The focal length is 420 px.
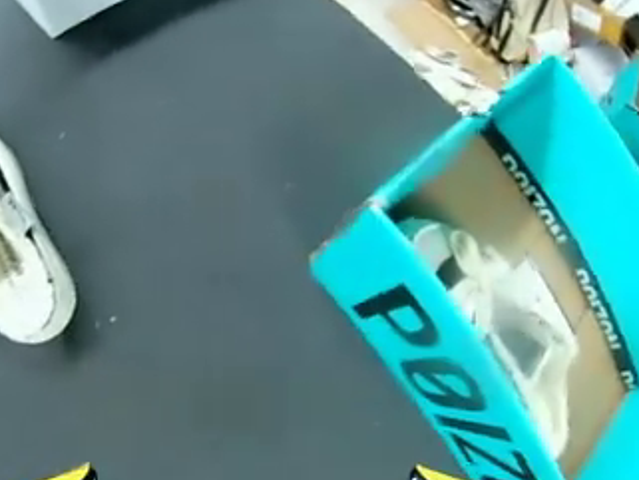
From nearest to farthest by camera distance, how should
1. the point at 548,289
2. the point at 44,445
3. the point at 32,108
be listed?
the point at 44,445 → the point at 32,108 → the point at 548,289

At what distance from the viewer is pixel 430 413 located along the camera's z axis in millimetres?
340

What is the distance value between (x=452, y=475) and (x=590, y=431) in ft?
0.698

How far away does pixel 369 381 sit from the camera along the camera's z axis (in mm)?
353

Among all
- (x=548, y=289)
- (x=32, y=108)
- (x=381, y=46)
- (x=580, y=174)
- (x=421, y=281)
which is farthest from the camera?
(x=381, y=46)

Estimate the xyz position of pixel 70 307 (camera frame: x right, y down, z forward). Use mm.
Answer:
(-204, 49, 300)

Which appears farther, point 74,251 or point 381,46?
point 381,46

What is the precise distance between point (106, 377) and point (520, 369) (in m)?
0.332

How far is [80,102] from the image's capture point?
0.364 meters

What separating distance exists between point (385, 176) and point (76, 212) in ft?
0.960

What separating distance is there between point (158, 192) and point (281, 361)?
0.185 metres

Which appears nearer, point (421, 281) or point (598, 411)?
point (421, 281)

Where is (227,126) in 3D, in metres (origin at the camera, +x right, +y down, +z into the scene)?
(-0.084, -0.112, 0.391)

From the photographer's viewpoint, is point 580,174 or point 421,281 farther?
point 580,174

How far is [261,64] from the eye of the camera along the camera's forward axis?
424mm

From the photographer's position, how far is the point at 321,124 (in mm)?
416

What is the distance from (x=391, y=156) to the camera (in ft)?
1.392

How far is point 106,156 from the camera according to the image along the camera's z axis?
0.354m

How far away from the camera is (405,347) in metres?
0.305

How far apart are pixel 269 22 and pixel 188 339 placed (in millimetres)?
365

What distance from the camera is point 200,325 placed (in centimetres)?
33.1

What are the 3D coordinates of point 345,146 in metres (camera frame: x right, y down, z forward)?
(0.027, -0.094, 0.415)

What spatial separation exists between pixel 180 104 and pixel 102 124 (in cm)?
7.8
